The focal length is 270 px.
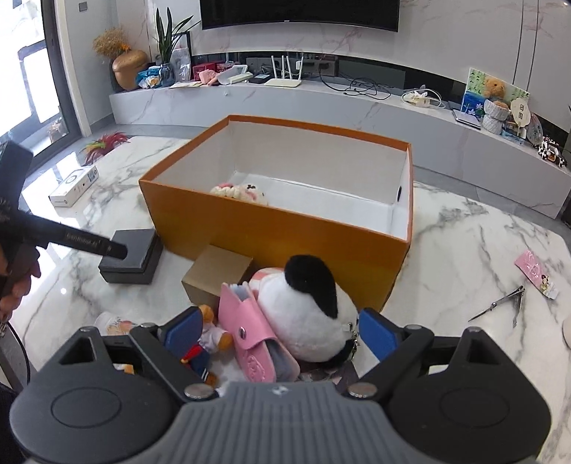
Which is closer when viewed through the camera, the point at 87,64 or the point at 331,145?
the point at 331,145

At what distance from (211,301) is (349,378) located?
15.4 cm

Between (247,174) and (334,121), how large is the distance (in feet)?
3.537

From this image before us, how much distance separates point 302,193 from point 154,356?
402mm

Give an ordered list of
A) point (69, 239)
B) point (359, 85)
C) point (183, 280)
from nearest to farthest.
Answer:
point (69, 239) → point (183, 280) → point (359, 85)

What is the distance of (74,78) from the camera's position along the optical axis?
1.622 meters

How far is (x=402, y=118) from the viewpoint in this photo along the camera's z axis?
1.226 meters

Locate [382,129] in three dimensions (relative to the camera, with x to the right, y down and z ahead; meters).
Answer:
(0.502, -0.535, 1.312)

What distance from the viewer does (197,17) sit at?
4.635 feet

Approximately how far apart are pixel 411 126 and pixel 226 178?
1144mm

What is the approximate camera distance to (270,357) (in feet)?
0.615

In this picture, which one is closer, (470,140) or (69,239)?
(69,239)

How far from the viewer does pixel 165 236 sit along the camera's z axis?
339 mm

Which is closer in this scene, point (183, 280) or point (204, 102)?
point (183, 280)

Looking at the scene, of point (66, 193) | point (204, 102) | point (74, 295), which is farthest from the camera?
point (204, 102)

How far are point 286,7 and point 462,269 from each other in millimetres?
1558

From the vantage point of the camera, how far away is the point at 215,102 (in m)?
1.598

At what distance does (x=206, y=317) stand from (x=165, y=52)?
205.3 cm

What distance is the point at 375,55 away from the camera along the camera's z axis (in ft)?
4.165

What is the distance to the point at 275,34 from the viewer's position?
4.569 feet

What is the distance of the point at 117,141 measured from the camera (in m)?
0.698

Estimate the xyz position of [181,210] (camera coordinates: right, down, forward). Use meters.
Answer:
(-0.113, -0.024, 0.289)

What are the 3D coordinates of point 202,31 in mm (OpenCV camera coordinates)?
(-569, -1416, 1514)
